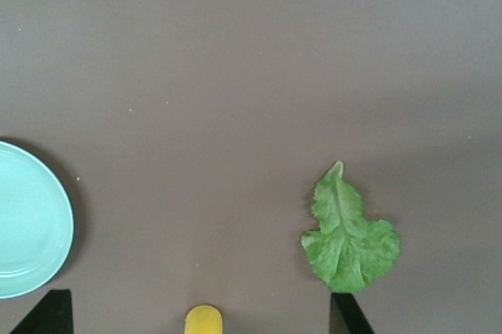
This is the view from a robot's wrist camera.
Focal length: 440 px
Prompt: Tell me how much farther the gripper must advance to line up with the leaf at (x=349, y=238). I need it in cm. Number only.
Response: 37.2

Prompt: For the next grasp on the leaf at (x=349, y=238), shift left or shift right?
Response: right

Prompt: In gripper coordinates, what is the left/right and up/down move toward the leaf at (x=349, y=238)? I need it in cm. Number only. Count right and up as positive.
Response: [15.9, -10.3]

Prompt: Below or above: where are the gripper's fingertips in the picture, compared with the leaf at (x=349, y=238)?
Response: below

